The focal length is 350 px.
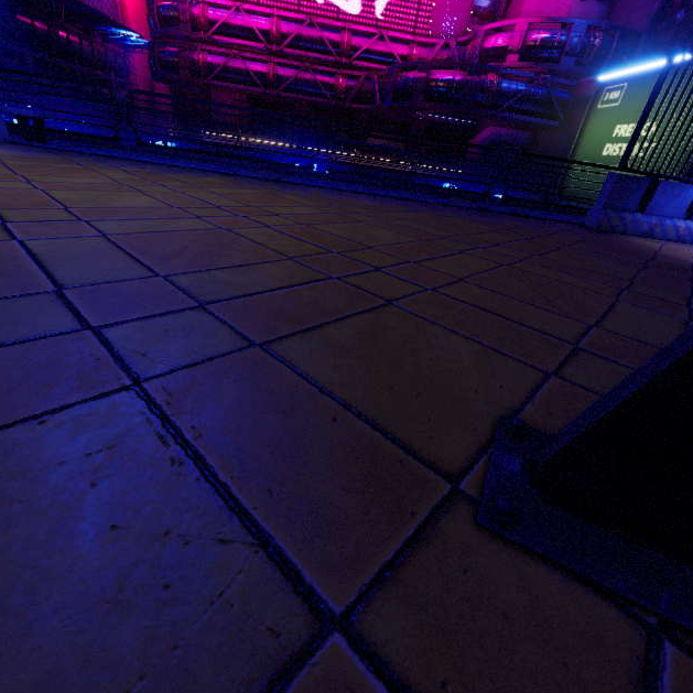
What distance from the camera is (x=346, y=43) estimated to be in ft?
83.2

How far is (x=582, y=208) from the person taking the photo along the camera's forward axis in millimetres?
10877

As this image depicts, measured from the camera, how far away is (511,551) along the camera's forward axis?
30.7 inches

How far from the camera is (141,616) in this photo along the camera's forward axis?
589 millimetres

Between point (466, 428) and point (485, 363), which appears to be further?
point (485, 363)

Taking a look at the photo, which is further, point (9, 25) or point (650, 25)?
point (9, 25)

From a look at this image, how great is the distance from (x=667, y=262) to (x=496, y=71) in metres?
20.6

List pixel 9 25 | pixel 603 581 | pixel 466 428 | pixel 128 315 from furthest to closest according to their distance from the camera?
pixel 9 25 → pixel 128 315 → pixel 466 428 → pixel 603 581

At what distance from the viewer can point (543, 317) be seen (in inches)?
83.6

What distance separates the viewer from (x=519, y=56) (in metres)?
20.3

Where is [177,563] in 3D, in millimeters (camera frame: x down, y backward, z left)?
(412, -667, 320)

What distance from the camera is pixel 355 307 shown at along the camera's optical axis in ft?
6.13

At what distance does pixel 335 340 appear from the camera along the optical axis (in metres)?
1.52

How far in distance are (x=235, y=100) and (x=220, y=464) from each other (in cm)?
3629

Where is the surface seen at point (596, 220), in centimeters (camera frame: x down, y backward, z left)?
(-240, -676, -479)

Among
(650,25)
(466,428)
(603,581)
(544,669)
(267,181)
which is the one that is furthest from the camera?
(650,25)

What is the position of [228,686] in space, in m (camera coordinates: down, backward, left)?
(0.51, -0.53, 0.18)

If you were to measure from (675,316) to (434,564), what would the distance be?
289 cm

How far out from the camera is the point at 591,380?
152 cm

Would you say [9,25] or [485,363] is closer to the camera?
[485,363]

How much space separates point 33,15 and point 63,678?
38715 millimetres

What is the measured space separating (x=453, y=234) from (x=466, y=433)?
368cm

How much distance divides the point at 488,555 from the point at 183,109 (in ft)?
171
